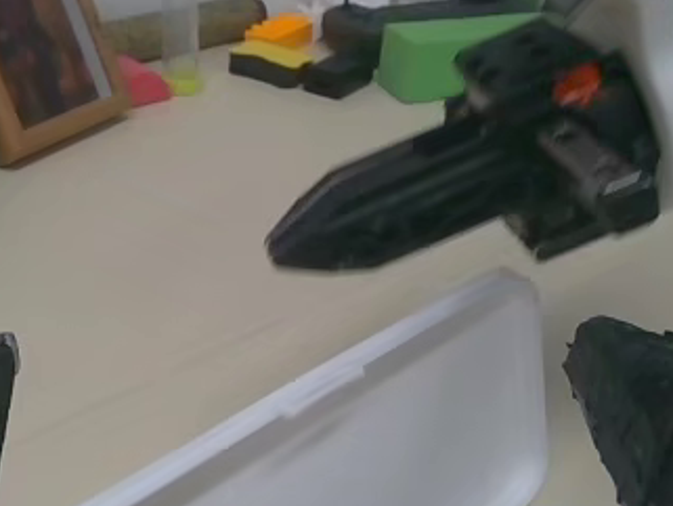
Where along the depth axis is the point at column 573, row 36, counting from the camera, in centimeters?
22.5cm.
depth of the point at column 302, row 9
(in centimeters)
83.2cm.
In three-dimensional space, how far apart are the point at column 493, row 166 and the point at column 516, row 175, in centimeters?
0.7cm.
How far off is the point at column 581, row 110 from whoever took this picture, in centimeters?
22.2cm.
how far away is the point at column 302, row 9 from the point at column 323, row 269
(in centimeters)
64.2cm.
